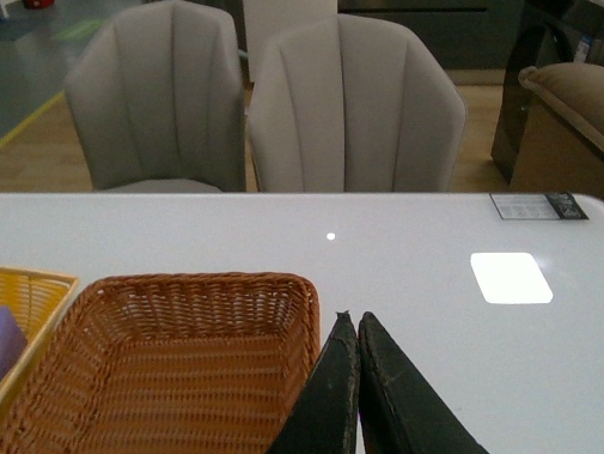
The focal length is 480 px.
**Determine the distance from the point at (x=54, y=421) to the white table near (x=510, y=382). Answer in a sentence.**
It's about 436 mm.

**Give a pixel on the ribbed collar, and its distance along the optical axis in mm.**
I can't spot any ribbed collar.

**Would you say the wicker basket near (x=163, y=405) lies more than 900 mm from where the camera is?**
no

